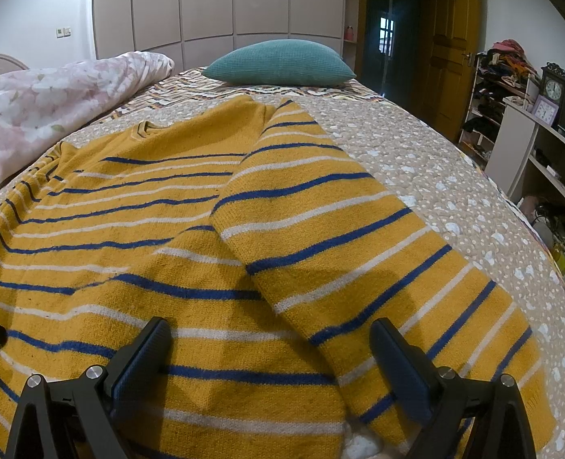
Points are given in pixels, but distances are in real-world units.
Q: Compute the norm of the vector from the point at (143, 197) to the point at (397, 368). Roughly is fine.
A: 204 mm.
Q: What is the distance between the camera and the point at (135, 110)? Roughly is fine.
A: 513 mm.
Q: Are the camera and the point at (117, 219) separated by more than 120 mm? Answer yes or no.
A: Yes.
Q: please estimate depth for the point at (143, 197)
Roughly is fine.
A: 181 mm.
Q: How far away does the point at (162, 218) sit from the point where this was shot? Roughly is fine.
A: 158 mm.
